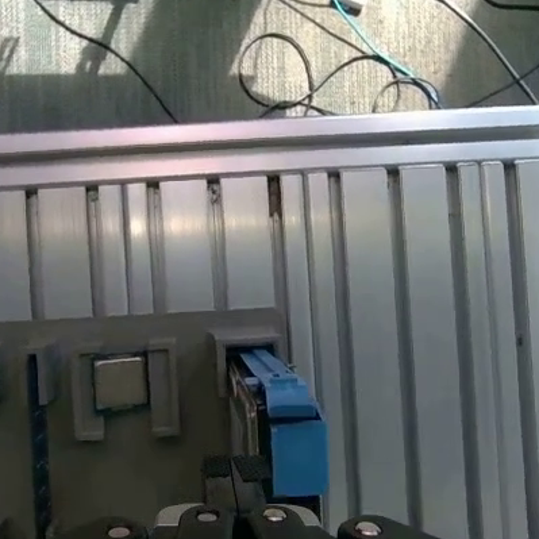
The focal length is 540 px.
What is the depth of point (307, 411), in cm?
19.2
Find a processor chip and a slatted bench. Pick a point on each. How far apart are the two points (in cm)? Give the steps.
Processor chip: pixel (119, 382), depth ≈ 33.2 cm
Slatted bench: pixel (443, 349), depth ≈ 35.6 cm
Offset in the image plane ≈ 21.3 cm
Depth offset = 35.6 − 33.2 = 2.4 cm
Straight-line distance = √(offset in the image plane² + depth offset²) = √(21.3² + 2.4²) = 21.4 cm
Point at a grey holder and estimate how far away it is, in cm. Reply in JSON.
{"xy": [119, 484], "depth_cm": 33.8}
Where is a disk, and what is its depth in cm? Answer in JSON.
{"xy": [288, 437], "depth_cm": 19.2}
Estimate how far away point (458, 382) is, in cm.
35.6
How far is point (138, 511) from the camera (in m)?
0.337
